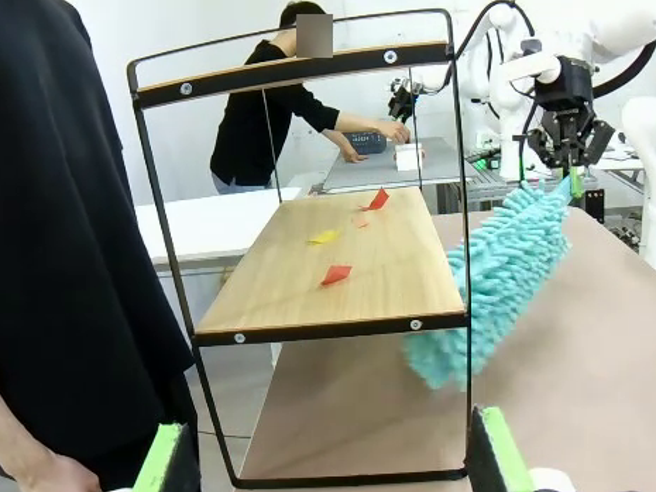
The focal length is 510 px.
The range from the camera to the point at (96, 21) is 2050 mm.
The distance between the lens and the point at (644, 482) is 341 mm.
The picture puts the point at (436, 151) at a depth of 2387 mm.
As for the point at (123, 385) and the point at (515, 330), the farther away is the point at (515, 330).
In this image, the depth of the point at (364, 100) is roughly 3444 mm.
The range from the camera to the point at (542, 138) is 653 mm.
